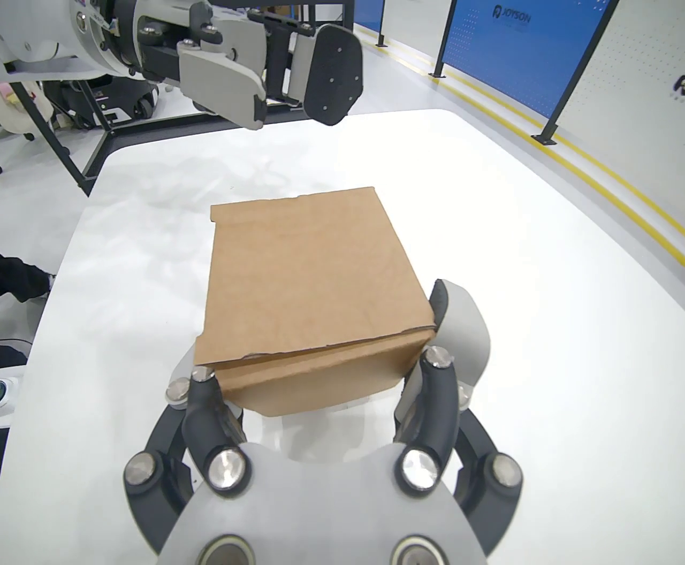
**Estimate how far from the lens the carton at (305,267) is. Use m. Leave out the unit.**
0.107

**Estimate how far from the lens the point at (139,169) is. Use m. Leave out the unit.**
0.343

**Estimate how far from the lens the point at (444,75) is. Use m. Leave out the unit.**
2.566

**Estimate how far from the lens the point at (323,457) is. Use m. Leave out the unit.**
0.163

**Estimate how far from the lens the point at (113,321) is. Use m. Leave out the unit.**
0.212

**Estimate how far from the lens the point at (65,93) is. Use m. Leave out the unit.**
1.431

